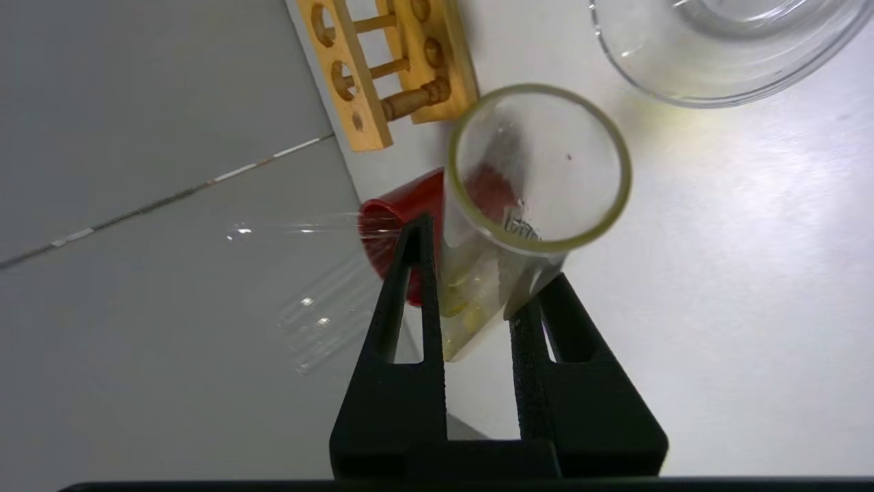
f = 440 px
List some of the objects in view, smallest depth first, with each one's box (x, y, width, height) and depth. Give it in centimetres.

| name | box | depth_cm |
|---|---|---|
| clear glass bowl | [589, 0, 285, 107] | 19.5 |
| red cup | [358, 169, 85, 137] | 27.9 |
| wooden test tube rack | [298, 0, 180, 152] | 28.9 |

